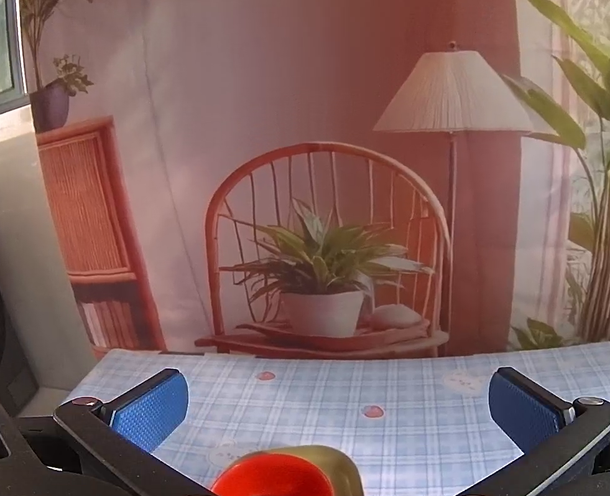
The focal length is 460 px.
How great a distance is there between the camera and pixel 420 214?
0.733 m

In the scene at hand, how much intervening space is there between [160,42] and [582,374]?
0.844 m

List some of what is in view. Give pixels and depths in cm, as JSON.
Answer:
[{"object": "red bowl", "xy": [270, 478], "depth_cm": 43.1}, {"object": "blue checked tablecloth", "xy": [410, 407], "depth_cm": 59.6}, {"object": "gold bowl", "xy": [339, 466], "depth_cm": 46.7}]

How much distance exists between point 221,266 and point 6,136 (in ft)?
3.292

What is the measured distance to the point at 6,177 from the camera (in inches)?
51.14

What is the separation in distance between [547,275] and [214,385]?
1.942 ft

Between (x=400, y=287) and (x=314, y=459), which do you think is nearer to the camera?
(x=314, y=459)

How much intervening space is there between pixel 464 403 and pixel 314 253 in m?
0.348

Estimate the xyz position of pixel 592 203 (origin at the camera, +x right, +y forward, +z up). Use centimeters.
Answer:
(48.0, 67.3, 7.8)

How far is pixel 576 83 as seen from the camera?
0.606 m

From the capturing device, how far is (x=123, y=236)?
831mm

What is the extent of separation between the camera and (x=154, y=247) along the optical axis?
0.831m

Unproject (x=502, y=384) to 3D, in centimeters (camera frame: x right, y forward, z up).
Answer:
(5.5, 11.7, -3.8)

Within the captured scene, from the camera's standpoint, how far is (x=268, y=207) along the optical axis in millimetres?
769

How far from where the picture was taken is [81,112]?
29.71 inches

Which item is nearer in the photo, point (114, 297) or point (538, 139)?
point (538, 139)

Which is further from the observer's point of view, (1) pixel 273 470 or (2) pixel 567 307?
(2) pixel 567 307

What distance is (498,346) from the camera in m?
0.811
